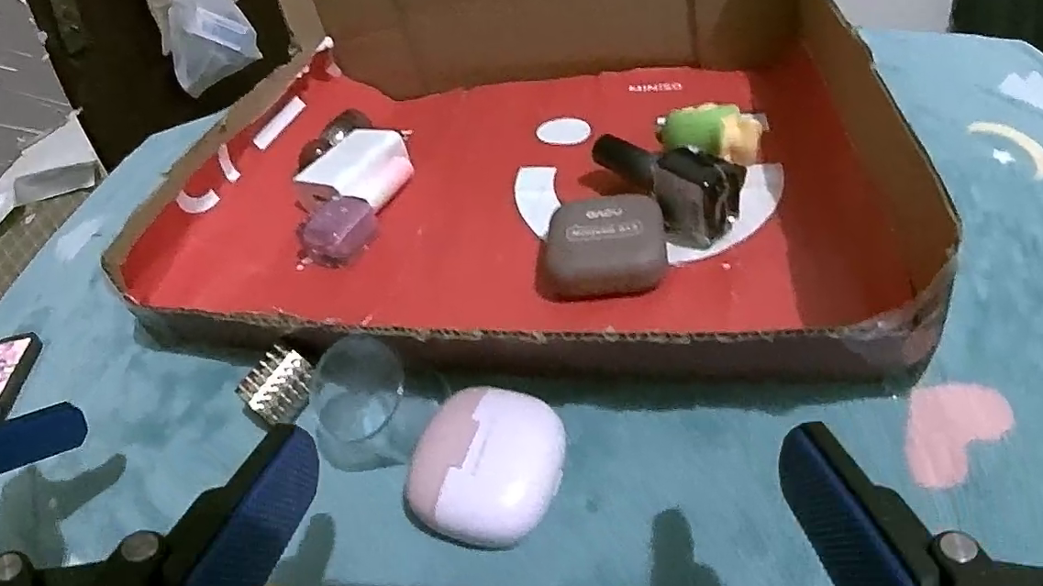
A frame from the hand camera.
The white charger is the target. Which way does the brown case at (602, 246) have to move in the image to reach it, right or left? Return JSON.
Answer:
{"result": "left"}
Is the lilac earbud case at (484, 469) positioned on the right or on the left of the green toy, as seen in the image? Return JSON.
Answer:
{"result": "left"}
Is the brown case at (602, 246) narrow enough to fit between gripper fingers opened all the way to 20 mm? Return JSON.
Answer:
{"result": false}
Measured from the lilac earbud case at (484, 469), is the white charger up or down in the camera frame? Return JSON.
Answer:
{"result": "up"}
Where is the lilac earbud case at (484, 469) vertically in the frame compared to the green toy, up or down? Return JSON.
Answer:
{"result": "down"}
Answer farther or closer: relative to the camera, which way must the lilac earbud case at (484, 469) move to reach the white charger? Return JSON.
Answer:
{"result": "farther"}
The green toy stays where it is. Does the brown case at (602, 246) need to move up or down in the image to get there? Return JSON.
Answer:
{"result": "up"}
